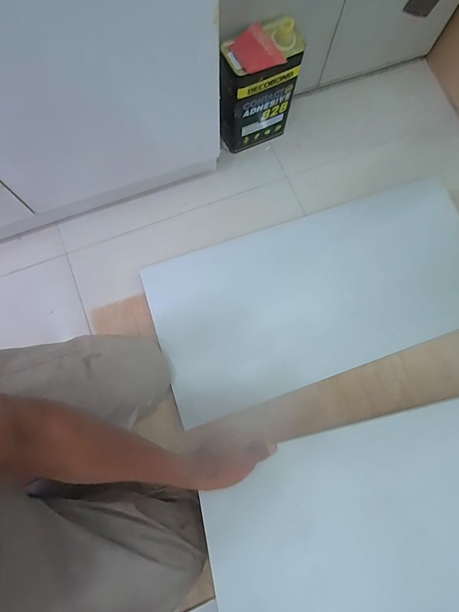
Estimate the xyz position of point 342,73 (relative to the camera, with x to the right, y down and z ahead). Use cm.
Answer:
(31.6, -64.9, 95.1)

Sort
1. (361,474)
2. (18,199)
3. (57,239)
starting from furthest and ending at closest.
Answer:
(57,239) > (18,199) > (361,474)

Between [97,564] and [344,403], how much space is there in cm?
55.2

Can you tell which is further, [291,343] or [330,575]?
[291,343]

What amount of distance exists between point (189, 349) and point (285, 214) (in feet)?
1.41

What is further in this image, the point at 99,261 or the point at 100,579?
the point at 99,261

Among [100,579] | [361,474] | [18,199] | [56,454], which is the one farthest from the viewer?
[18,199]

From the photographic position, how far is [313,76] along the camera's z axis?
3.026 feet

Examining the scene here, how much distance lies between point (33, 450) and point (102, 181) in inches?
22.82

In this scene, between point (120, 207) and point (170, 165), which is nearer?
point (170, 165)

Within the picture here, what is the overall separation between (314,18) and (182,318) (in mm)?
738

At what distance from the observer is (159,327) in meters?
0.78

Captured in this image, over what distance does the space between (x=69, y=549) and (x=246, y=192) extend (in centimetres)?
81.0

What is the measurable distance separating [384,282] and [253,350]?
1.088 feet

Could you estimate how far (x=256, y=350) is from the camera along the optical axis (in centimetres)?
77.4

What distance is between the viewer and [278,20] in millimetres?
721

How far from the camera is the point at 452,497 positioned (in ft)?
1.72

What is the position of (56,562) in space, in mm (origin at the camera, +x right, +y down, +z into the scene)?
(-236, 352, 466)

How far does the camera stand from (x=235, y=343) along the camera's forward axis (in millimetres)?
779

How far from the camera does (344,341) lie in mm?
754

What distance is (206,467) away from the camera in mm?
510

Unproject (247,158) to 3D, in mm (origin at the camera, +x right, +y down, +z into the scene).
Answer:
(49, -395, 913)

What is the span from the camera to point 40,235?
838 mm
